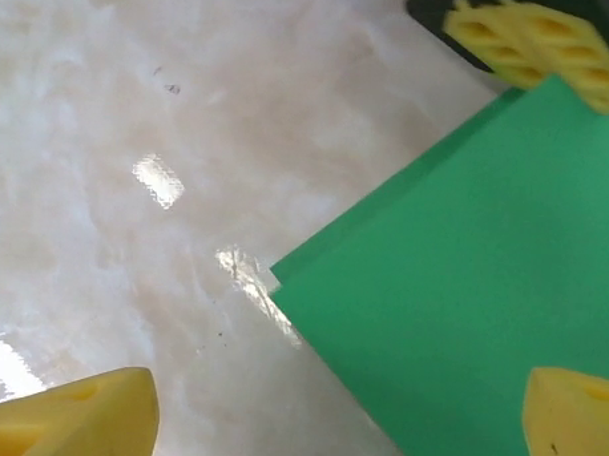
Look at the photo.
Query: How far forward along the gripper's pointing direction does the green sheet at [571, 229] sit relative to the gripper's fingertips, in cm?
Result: 5.9 cm
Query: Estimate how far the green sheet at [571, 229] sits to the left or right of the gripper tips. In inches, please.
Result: right: 2.5 in
